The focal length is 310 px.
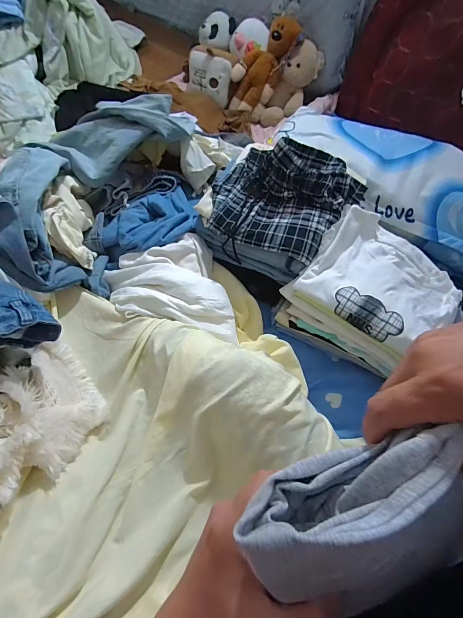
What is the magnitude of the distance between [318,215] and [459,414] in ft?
1.587

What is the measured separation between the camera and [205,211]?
623 millimetres

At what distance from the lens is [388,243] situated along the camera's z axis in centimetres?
58.1

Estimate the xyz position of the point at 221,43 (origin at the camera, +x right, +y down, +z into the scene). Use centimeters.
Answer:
(-3.6, -96.9, 113.6)

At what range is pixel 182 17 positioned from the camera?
1227mm

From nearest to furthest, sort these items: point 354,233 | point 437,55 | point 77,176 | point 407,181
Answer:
point 354,233
point 77,176
point 407,181
point 437,55

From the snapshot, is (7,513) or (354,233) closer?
(7,513)

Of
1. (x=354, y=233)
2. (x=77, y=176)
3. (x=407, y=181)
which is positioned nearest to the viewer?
(x=354, y=233)

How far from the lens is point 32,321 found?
41.8cm

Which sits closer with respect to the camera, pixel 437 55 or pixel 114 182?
pixel 114 182

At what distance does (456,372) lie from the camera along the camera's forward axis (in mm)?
157

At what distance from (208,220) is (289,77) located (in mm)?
758

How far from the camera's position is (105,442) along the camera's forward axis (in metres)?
0.479

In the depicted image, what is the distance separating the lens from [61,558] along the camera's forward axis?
0.351 meters

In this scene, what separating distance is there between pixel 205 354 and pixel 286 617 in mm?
316

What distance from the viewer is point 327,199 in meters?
0.581

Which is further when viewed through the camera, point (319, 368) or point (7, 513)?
point (319, 368)

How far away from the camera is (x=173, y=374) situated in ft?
1.579

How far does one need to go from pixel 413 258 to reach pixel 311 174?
9.59 inches

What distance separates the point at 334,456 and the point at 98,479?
1.197 feet

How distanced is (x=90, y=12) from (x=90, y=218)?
2.777 ft

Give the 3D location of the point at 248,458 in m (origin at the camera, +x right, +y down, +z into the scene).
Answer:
(0.022, 0.199, 0.415)

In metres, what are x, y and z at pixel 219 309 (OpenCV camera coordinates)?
(-0.023, 0.001, 0.579)
